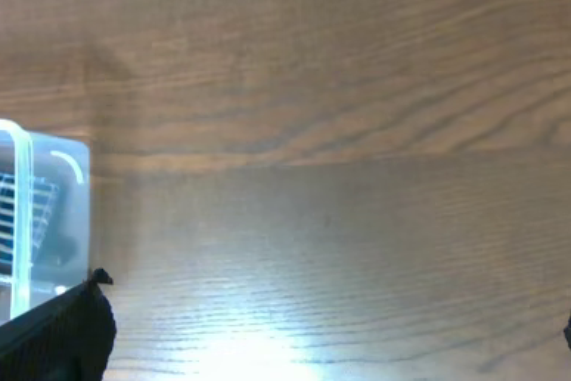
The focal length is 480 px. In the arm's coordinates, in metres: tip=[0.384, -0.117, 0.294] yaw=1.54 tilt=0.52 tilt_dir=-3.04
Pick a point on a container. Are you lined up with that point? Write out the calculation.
Container: at (37, 270)
Where the gripper would land: (364, 218)
Gap right in the picture ~ -0.243 m
Gap up in the picture ~ -0.038 m
Picture right, in the arm's axes = (cos(yaw), sin(yaw)) = (cos(1.54), sin(1.54)) = (0.031, 1.000)
Picture up, in the arm's axes = (-sin(yaw), cos(yaw)) = (-1.000, 0.031)
Move = gap right * picture right + gap up * picture up = -0.243 * (0.031, 1.000) + (-0.038) * (-1.000, 0.031) = (0.030, -0.244) m
New position = tip + move = (0.384, -0.117) + (0.030, -0.244) = (0.414, -0.361) m
Distance to move = sqrt(0.030**2 + (-0.244)**2) = 0.246 m
Lined up (within 0.02 m)? 0.246 >= 0.02, so no
